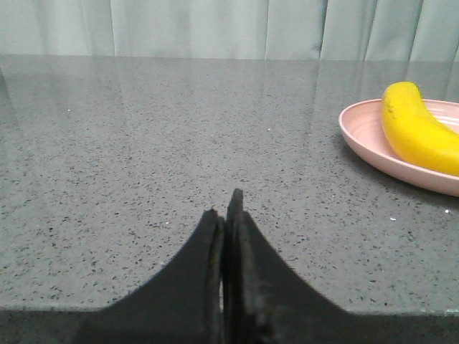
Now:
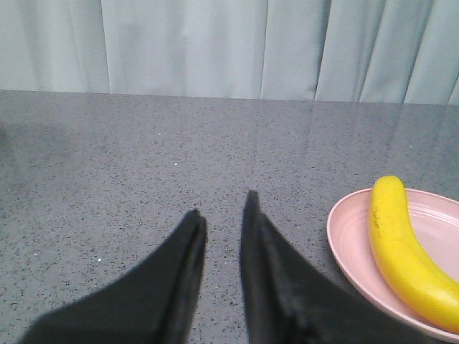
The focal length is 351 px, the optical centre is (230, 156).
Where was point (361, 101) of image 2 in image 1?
[366, 60]
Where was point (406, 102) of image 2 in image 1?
[412, 60]
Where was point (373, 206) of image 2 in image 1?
[386, 101]
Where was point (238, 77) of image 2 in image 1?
[242, 37]
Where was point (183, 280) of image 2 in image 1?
on the gripper
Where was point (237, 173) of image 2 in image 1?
[243, 102]
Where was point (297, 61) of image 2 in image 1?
[302, 19]
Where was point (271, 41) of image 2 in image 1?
out of view
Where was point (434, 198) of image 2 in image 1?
[448, 104]
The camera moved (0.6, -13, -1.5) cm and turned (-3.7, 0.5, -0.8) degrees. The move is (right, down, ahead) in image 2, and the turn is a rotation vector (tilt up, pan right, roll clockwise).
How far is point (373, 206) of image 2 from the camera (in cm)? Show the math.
Match in image 1: (386, 101)
Lens distortion: small
With the camera's turn undone = (386, 101) rotated by (3.7, -0.5, 0.8) degrees = (385, 80)
Disparity in y = 80 - 206 = -126 px
Pixels from centre = 80 - 156 = -76 px
Depth = (focal length · move down - pixels from centre · move ahead) / disparity = (351 · (-13) - (-76) · (-1.5)) / (-126) = (-4563 - 114) / (-126) = -4677 / (-126) = 37.1 cm
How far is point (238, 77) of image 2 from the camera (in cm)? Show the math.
Match in image 1: (242, 37)
Lens distortion: small
With the camera's turn undone = (242, 37) rotated by (3.7, -0.5, 0.8) degrees = (241, 11)
Disparity in y = 11 - 77 = -66 px
Pixels from centre = 11 - 156 = -145 px
Depth = (focal length · move down - pixels from centre · move ahead) / disparity = (351 · (-13) - (-145) · (-1.5)) / (-66) = (-4563 - 217.5) / (-66) = -4780.5 / (-66) = 72.4 cm
